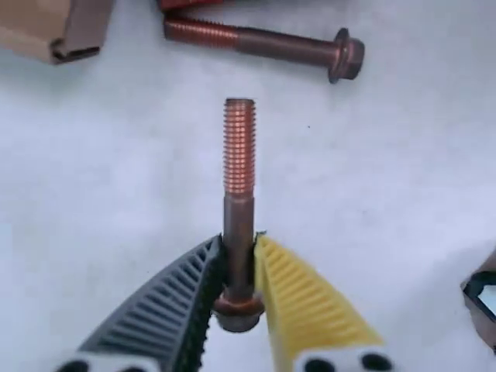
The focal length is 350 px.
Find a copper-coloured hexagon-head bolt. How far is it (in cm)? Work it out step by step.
Position in the image: (238, 308)
Endpoints: (238, 99), (238, 332)
Size in the image = 332 − 99 = 233 px
Real size ≈ 8.4 cm
Distance from the camera = focal length × real size / size in the image = 350 × 8.4 / 233 = 12.6 cm
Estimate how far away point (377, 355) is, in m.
0.077
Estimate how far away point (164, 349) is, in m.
0.082
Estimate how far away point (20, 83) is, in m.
0.145
